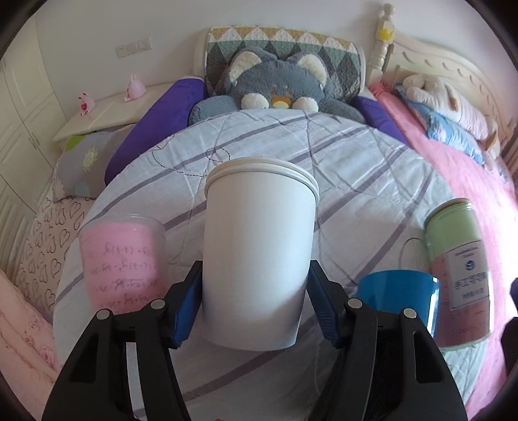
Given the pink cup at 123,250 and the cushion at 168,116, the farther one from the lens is the cushion.
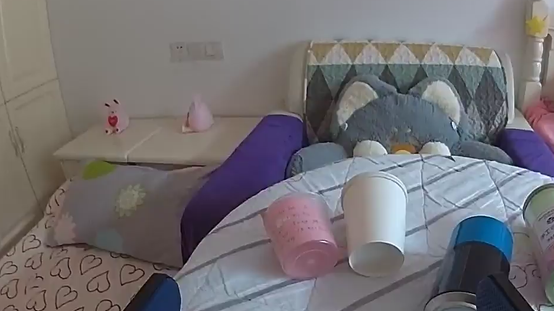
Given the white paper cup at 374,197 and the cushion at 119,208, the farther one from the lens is the cushion.
